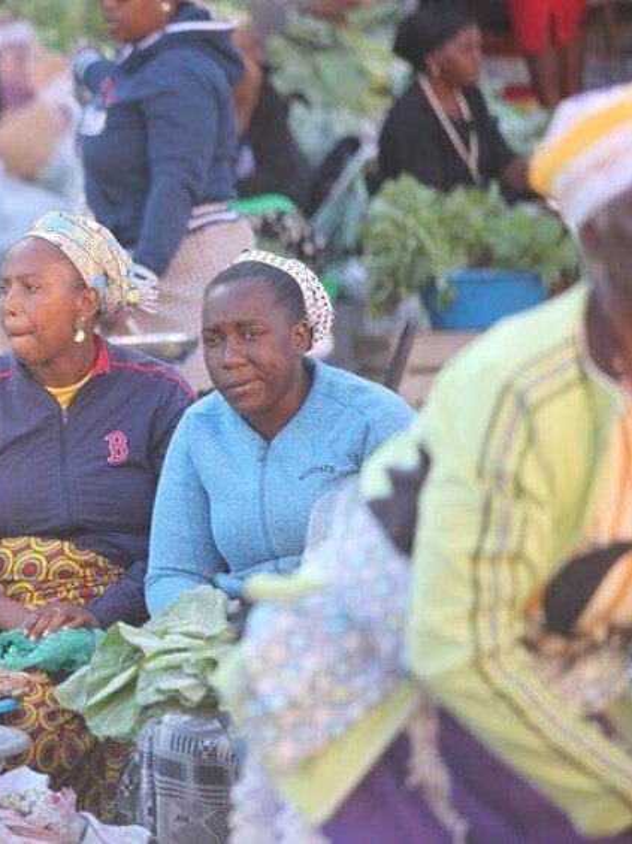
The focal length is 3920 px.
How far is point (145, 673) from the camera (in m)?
6.792
